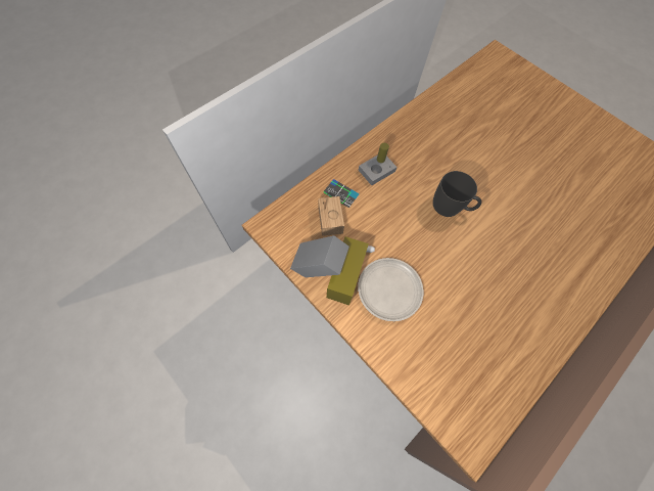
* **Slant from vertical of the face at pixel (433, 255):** 90°
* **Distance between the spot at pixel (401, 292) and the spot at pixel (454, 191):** 328mm
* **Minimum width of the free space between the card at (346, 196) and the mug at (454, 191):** 200mm
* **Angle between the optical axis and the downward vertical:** 24°
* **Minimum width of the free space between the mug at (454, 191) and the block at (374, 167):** 126mm
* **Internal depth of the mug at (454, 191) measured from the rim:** 89mm
